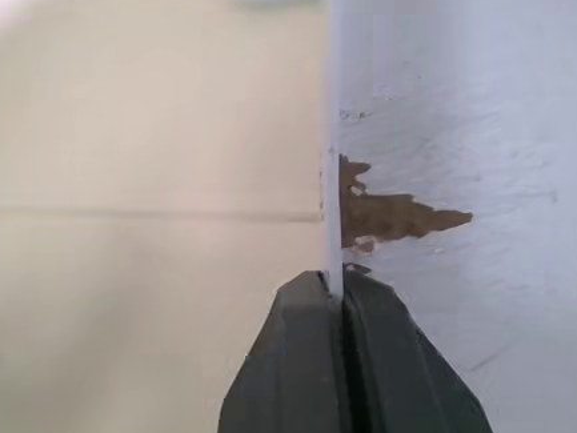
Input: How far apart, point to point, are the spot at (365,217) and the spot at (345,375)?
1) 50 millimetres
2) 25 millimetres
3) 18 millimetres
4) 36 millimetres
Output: 1
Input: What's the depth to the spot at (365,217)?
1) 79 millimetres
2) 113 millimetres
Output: 2
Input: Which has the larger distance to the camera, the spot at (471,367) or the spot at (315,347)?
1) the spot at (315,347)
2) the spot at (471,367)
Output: 2
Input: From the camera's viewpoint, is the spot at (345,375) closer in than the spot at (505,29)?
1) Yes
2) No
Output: 1
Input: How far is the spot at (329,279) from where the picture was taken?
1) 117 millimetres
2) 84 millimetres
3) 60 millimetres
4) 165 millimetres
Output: 2
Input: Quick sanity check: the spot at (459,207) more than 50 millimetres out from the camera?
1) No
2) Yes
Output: 2
